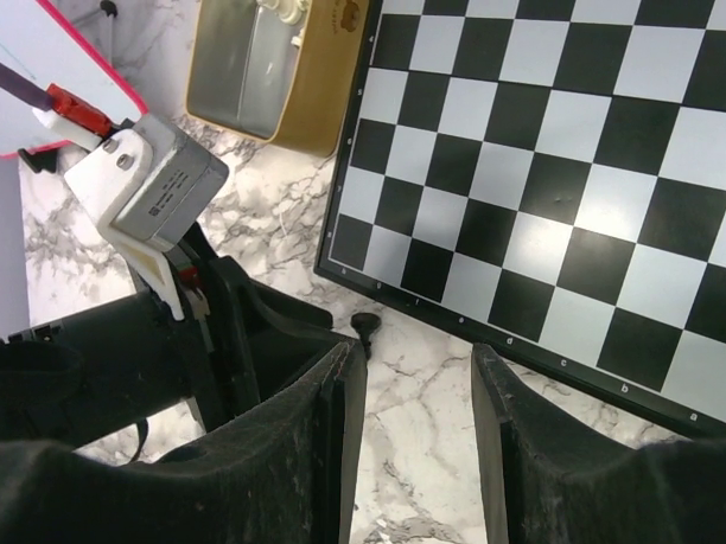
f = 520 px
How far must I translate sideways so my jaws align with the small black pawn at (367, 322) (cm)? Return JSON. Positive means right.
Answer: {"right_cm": -4.1}
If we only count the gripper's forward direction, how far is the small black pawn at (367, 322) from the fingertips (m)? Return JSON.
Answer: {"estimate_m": 0.127}
